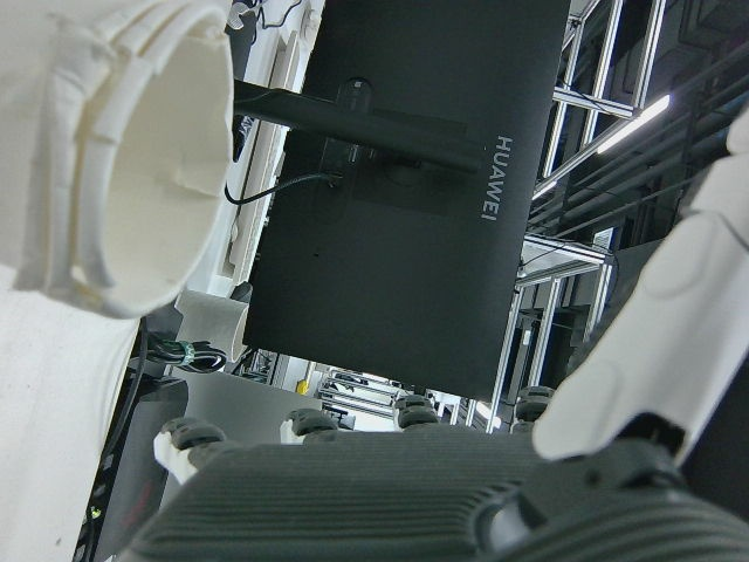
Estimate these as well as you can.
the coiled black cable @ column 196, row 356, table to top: 5 cm.
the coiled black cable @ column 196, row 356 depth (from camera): 58 cm.
